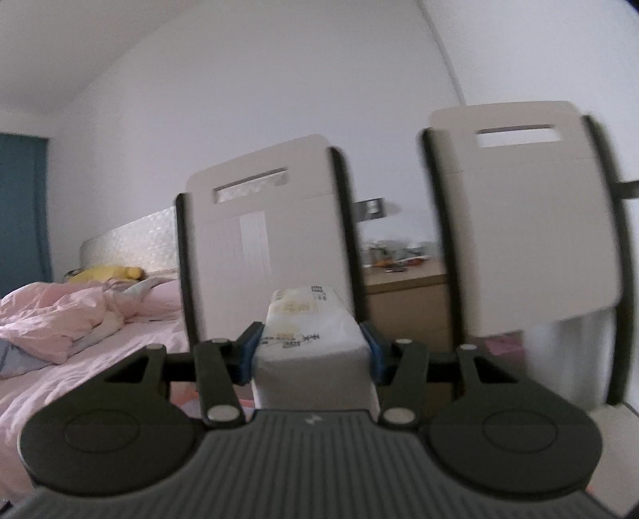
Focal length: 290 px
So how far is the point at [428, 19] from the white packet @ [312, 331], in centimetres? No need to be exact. It comes to 167 cm.
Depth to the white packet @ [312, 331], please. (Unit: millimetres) The depth is 114 mm.
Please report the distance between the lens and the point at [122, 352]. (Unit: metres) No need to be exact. Close to 0.57 m.
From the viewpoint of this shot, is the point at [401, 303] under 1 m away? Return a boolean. True
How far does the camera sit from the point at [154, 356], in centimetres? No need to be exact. Roughly 8 cm from the viewpoint.
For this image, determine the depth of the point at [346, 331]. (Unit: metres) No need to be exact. It's about 0.11 m away.
